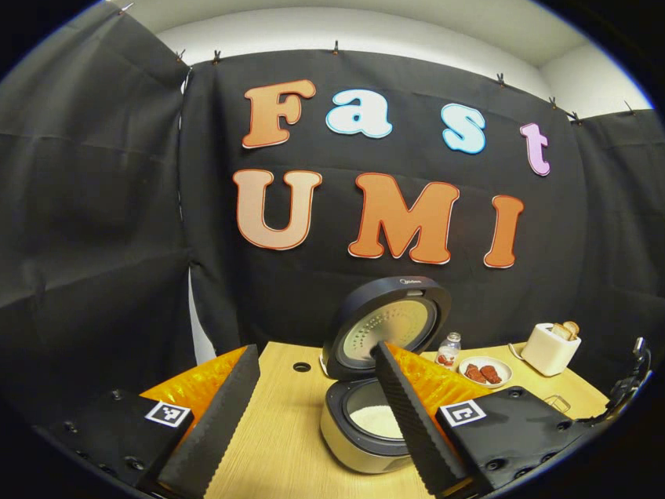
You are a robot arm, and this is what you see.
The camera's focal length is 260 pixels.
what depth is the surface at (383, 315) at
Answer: Around 39.1 cm
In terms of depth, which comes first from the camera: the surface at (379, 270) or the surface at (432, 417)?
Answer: The surface at (432, 417)
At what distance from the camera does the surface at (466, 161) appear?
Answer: Around 76.4 cm
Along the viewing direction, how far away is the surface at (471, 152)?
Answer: Around 75.8 cm
